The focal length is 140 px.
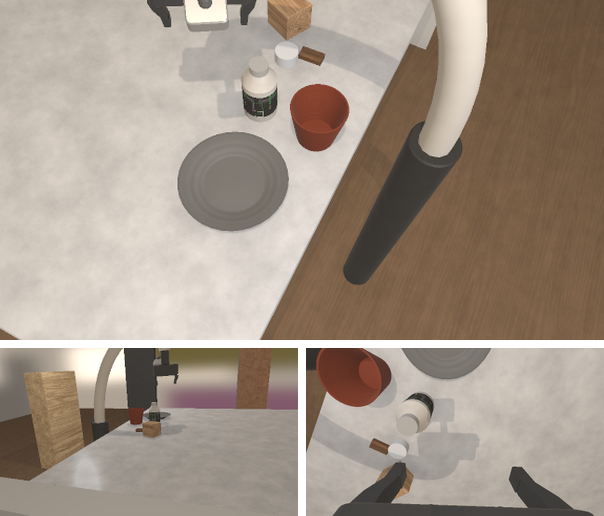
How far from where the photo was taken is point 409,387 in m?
0.280

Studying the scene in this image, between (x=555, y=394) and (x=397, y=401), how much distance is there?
0.333 metres

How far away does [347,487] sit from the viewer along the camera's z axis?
0.388 metres

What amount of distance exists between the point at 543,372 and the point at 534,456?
201mm

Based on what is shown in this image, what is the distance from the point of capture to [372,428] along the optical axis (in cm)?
31.5

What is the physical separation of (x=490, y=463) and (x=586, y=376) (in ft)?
0.887

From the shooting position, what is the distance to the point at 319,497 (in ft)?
1.310

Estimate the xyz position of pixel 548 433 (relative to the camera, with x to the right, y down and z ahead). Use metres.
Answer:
(0.220, 0.003, 0.345)

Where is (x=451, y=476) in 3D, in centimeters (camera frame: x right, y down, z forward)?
(-1.2, 12.1, 38.9)

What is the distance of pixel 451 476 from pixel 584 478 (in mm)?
370

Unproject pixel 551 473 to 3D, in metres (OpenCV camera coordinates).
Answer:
(0.258, 0.112, 0.401)

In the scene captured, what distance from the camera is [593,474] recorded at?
40.9 centimetres

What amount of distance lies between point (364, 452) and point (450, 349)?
309 mm

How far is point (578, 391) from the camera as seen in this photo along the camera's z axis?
11.97 inches

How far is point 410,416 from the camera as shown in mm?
190

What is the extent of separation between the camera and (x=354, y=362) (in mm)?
239

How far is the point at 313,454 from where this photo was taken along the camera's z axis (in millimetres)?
336
